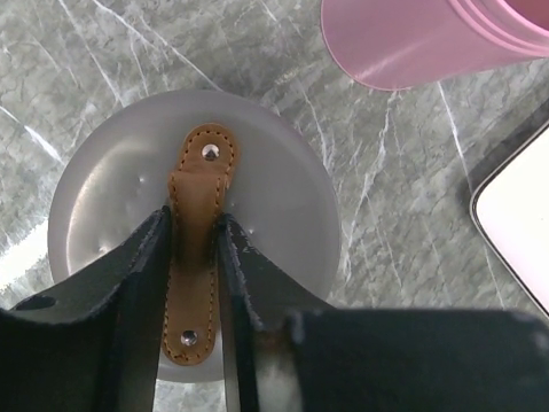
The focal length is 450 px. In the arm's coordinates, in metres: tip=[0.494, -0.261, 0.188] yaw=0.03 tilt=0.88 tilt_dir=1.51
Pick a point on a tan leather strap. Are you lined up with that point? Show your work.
Tan leather strap: at (205, 158)
Where the gripper would land if it went straight down: (193, 221)
Offset right in the image ≈ 0.004 m
Offset up in the image ≈ 0.021 m
Image right, in the arm's axes = (cos(yaw), sin(yaw)) = (cos(0.03), sin(0.03)) = (1.000, 0.030)
Image up, in the arm's axes = (-sin(yaw), cos(yaw)) = (-0.030, 1.000)
Move = offset right · image right + offset up · image up = 0.004 · (1.000, 0.030) + 0.021 · (-0.030, 1.000) = (0.003, 0.021) m
Target = tip + move = (0.494, -0.261) + (0.003, 0.021) = (0.497, -0.240) m
Distance to move = √(0.003² + 0.021²) = 0.021 m
Lined up (within 0.02 m)? 0.021 ≥ 0.02, so no
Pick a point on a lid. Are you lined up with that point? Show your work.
Lid: at (288, 223)
Where the gripper would land if it went straight down: (193, 221)
Offset right in the image ≈ 0.034 m
Offset up in the image ≈ -0.002 m
Image right, in the arm's axes = (cos(yaw), sin(yaw)) = (cos(0.03), sin(0.03)) = (1.000, 0.030)
Image up, in the arm's axes = (-sin(yaw), cos(yaw)) = (-0.030, 1.000)
Move = offset right · image right + offset up · image up = 0.034 · (1.000, 0.030) + (-0.002) · (-0.030, 1.000) = (0.034, -0.001) m
Target = tip + move = (0.494, -0.261) + (0.034, -0.001) = (0.528, -0.262) m
Distance to move = √(0.034² + (-0.001)²) = 0.034 m
Lined up (within 0.02 m)? 0.034 ≥ 0.02, so no
